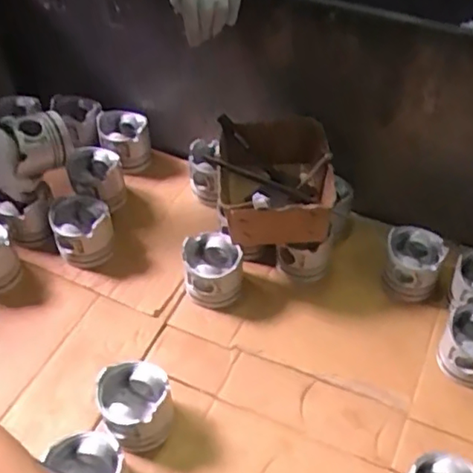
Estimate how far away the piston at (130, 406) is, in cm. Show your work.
Edge pixels: (134, 361), (135, 453)
True size ≈ 12.4 cm
Size in pixels = √((135 − 134)² + (453 − 361)²) = 92 px
Focal length ≈ 590 px
Distance = focal length × true size / size in pixels = 590 × 12.4 / 92 = 79.5 cm
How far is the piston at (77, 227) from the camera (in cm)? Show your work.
Edge pixels: (81, 195), (81, 268)
True size ≈ 12.4 cm
Size in pixels = 268 − 195 = 73 px
Distance = focal length × true size / size in pixels = 590 × 12.4 / 73 = 100.2 cm
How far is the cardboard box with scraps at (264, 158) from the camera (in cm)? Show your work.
Edge pixels: (278, 119), (278, 246)
True size ≈ 20.6 cm
Size in pixels = 246 − 119 = 127 px
Distance = focal length × true size / size in pixels = 590 × 20.6 / 127 = 95.7 cm
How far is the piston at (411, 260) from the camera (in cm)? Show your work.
Edge pixels: (413, 226), (413, 303)
True size ≈ 12.5 cm
Size in pixels = 303 − 226 = 77 px
Distance = focal length × true size / size in pixels = 590 × 12.5 / 77 = 95.8 cm
